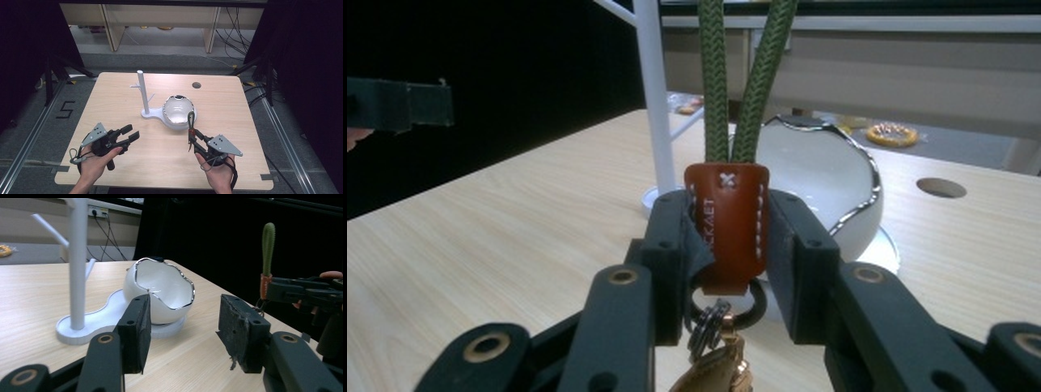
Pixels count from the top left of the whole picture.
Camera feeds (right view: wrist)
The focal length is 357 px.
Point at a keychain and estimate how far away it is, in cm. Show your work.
Pixel: (727, 224)
Edge pixels: (688, 192), (767, 198)
Span in pixels = √((767 - 688)² + (198 - 192)²) = 79 px
Physical span ≈ 1.9 cm
Distance = focal length × physical span / span in pixels = 357 × 1.9 / 79 = 8.6 cm
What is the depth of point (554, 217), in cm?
38.0
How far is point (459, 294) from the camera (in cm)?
29.1
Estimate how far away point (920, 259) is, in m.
0.296
